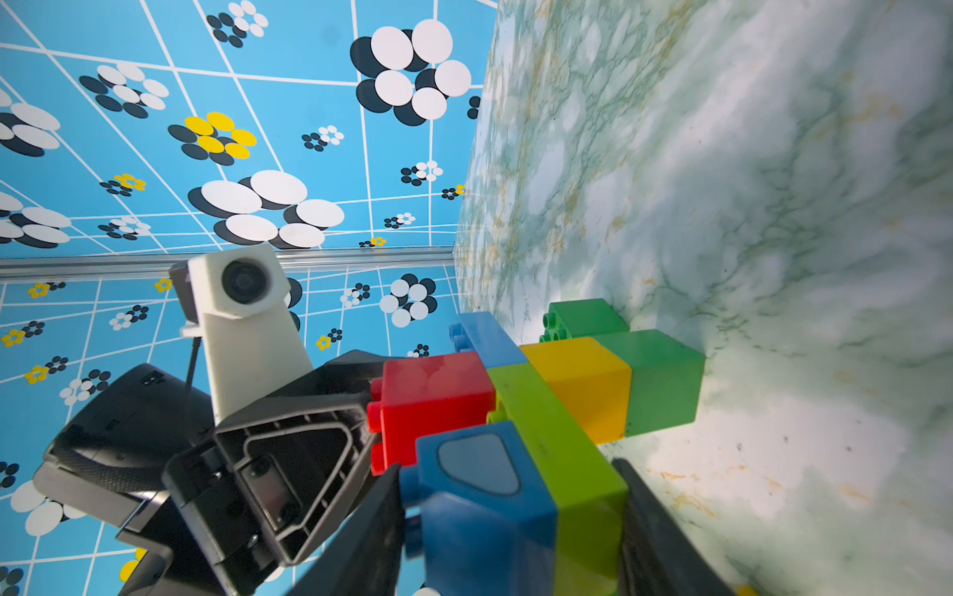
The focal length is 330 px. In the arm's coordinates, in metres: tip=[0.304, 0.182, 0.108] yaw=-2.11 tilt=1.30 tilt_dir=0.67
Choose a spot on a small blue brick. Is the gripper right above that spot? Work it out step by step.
Small blue brick: pixel (478, 334)
Spot straight below the gripper: (765, 429)
Offset right in the picture ~ -0.067 m
Offset up in the picture ~ 0.024 m
Picture right, in the arm's axes = (cos(yaw), sin(yaw)) = (cos(-2.11), sin(-2.11)) = (-0.513, -0.858)
Picture up, in the arm's axes = (-sin(yaw), cos(yaw)) = (0.858, -0.513)
Move = offset right * picture right + offset up * picture up = -0.067 * (-0.513, -0.858) + 0.024 * (0.858, -0.513) = (0.055, 0.045) m
New position = tip + move = (0.304, 0.182) + (0.055, 0.045) = (0.359, 0.227) m
Length of the move = sqrt(0.055**2 + 0.045**2) = 0.071 m
Lined up (within 0.02 m)? 0.071 >= 0.02, so no
